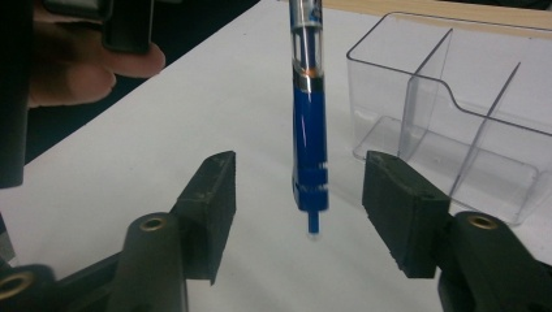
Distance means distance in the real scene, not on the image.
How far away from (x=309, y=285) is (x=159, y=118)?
272mm

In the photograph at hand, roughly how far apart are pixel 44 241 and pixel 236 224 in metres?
0.197

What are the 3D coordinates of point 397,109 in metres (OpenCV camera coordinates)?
(0.076, -0.029, 0.177)

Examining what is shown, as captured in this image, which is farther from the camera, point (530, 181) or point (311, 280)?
point (311, 280)

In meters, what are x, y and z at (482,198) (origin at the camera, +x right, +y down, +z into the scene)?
(0.135, 0.028, 0.183)

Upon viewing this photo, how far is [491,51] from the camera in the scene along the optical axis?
17.2 cm

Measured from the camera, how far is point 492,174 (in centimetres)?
16.4

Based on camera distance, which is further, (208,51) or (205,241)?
(208,51)

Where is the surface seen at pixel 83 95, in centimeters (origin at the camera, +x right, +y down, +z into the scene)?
(-7.7, -2.4, 11.3)

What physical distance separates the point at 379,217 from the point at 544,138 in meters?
0.105

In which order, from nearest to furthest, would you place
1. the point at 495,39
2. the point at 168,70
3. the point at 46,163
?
the point at 495,39 < the point at 46,163 < the point at 168,70

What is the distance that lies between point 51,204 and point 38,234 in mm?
35

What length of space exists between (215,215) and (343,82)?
0.279m

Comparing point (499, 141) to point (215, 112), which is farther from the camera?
point (215, 112)

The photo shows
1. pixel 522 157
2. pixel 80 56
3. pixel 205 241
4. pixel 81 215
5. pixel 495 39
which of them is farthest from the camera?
pixel 81 215

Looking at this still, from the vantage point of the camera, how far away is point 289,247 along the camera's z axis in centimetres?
21.4

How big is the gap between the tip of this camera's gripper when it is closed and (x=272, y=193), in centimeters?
13.9

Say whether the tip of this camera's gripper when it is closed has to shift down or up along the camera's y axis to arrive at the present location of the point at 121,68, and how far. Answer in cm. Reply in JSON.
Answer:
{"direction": "up", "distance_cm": 4.2}

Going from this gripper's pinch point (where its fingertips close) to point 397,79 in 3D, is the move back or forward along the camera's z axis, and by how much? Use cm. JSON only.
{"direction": "forward", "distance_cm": 4.8}

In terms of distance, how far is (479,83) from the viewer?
0.620 ft

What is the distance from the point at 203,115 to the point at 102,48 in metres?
0.230

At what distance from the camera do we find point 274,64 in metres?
0.374

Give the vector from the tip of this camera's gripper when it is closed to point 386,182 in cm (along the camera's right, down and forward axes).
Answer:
(2.4, 0.1, -2.9)

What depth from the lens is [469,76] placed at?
19.0 centimetres

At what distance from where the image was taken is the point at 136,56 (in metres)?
0.112

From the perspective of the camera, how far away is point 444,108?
153 millimetres

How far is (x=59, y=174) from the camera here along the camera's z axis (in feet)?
1.092
